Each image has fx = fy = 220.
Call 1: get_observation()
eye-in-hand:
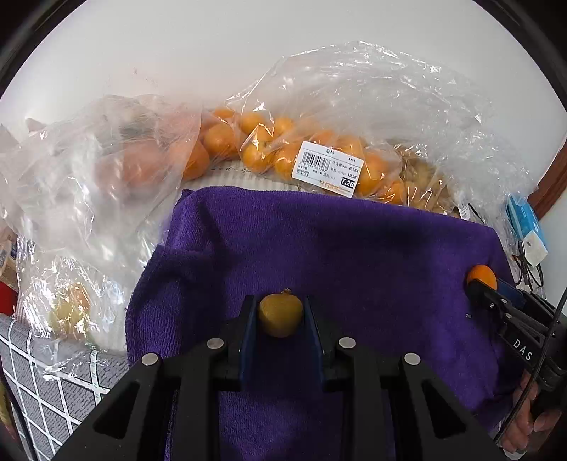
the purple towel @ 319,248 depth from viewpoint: 15 cm
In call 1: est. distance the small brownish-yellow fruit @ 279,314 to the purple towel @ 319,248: 6 cm
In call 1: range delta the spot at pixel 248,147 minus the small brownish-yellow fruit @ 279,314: 8 cm
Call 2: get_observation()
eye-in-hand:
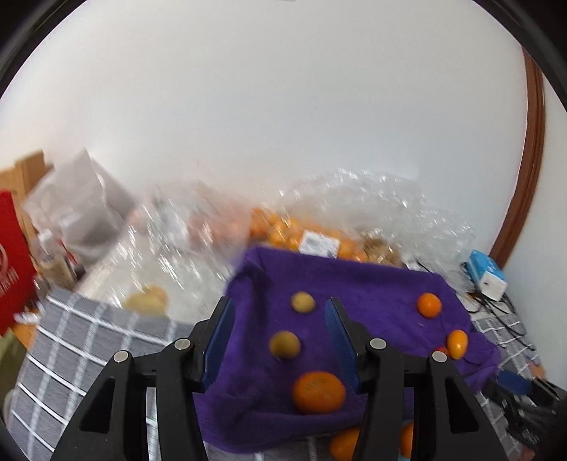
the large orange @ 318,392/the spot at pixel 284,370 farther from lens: The spot at pixel 284,370
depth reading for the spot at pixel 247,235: 29 cm
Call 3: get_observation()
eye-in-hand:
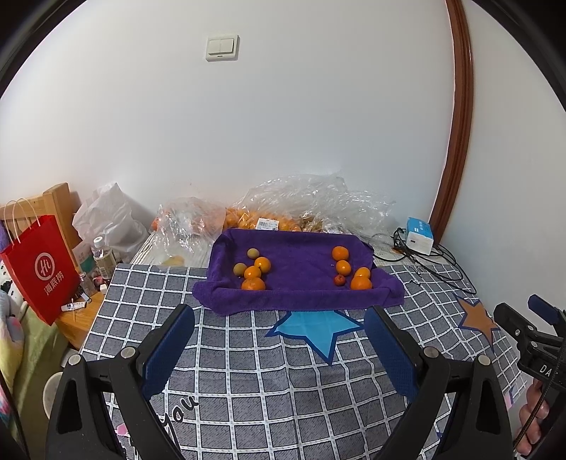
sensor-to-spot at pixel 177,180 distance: 60 cm
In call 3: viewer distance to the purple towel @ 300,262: 48 cm
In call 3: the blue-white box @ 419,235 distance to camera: 56 cm
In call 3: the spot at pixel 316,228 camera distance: 56 cm
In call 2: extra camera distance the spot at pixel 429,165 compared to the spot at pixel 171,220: 11 cm
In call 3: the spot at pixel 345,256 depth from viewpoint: 49 cm
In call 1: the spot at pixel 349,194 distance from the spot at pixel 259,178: 8 cm
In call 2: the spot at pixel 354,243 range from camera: 35 cm
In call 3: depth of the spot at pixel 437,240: 69 cm
